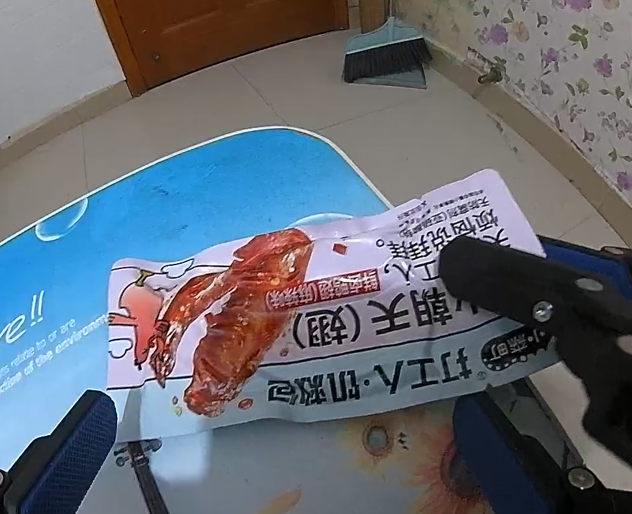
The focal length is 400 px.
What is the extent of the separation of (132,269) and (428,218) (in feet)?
0.375

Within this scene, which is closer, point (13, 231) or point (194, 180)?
point (194, 180)

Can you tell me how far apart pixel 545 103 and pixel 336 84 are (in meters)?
0.646

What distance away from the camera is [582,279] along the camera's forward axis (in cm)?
8.0

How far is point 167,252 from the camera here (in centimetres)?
15.8

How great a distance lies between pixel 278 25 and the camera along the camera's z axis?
132.8 centimetres

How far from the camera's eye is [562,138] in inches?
35.00

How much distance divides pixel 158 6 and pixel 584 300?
1.421m

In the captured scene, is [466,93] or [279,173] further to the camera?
[466,93]

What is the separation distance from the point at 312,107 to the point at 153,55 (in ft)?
2.005

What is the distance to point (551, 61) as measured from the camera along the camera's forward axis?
0.810 meters

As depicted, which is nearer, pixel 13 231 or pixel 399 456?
pixel 399 456

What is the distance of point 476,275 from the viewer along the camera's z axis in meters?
0.104

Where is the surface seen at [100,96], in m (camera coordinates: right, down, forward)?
(-0.753, -0.586, 1.197)

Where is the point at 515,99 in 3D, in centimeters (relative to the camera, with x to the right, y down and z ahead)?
(57.5, -44.9, 98.1)

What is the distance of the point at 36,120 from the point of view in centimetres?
112.9

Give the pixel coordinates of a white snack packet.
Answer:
(317, 331)

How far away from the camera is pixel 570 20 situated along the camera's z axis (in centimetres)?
68.7
